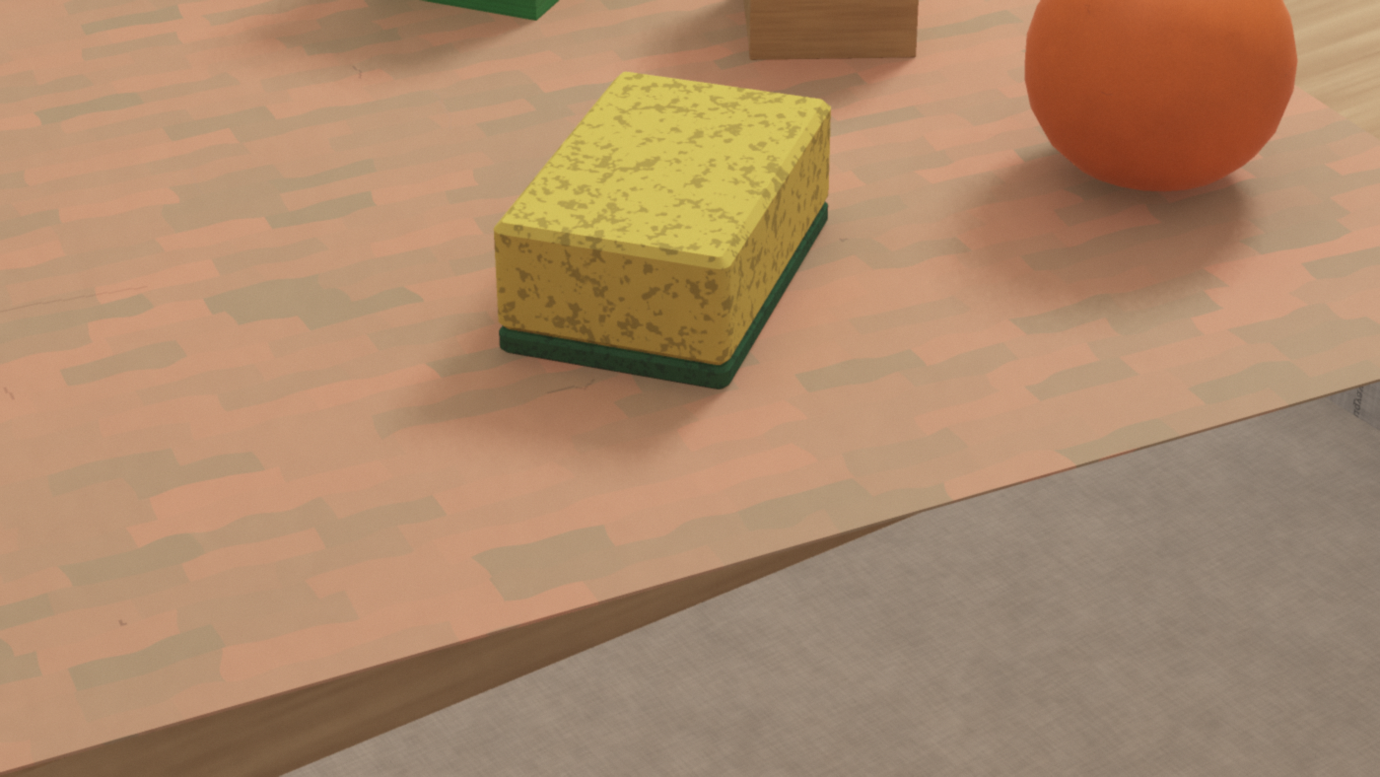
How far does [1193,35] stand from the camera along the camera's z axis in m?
0.632

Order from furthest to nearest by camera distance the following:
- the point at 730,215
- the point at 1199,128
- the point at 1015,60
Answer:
the point at 1015,60 → the point at 1199,128 → the point at 730,215

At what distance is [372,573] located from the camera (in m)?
0.535

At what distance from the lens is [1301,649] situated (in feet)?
6.045

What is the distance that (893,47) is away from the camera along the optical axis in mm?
742

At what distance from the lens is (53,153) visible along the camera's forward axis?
69.6cm

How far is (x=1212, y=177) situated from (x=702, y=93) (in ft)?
0.432

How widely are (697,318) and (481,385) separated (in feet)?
0.175

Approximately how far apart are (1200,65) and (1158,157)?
0.026m

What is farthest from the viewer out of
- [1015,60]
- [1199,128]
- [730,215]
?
[1015,60]

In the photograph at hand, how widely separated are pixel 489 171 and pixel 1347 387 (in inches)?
9.10

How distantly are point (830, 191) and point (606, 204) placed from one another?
9.6cm

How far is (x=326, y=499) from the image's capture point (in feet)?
1.830

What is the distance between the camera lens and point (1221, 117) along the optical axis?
0.639 meters

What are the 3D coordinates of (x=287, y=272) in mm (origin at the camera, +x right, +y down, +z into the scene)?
(-100, -29, 641)

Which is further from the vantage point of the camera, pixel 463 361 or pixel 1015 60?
pixel 1015 60

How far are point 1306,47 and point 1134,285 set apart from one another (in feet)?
0.507

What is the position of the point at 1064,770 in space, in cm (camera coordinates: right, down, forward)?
(25.1, 25.6, 173.3)

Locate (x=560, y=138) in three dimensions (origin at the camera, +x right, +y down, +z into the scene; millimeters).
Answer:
(-35, -68, 702)

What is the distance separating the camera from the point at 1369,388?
207.5cm

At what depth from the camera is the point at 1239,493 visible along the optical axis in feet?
6.583
